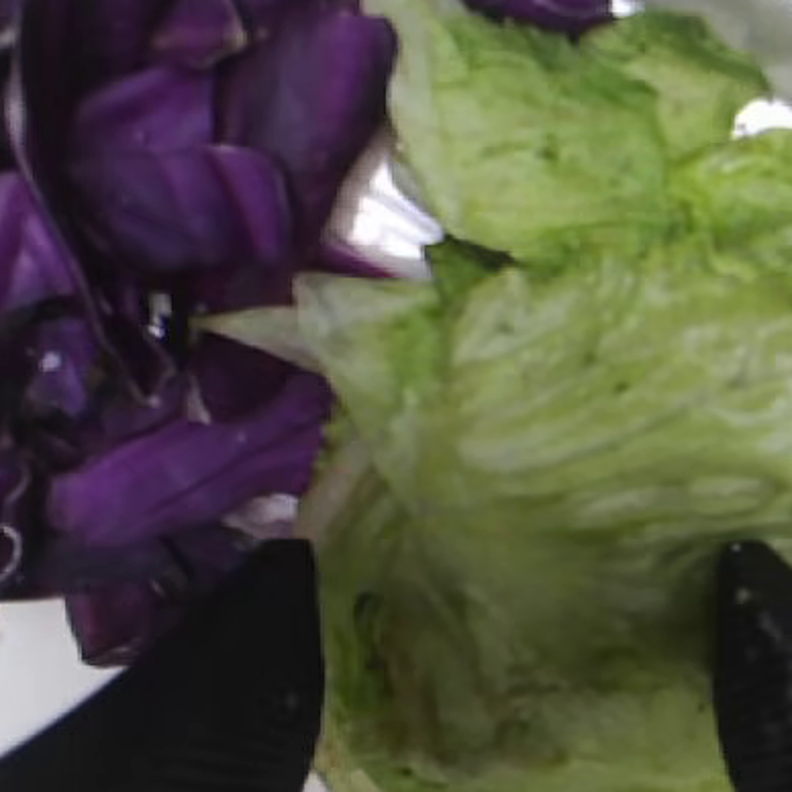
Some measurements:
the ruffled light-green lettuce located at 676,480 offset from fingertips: Right: 1.8 centimeters / up: 1.8 centimeters / forward: 0.1 centimeters.
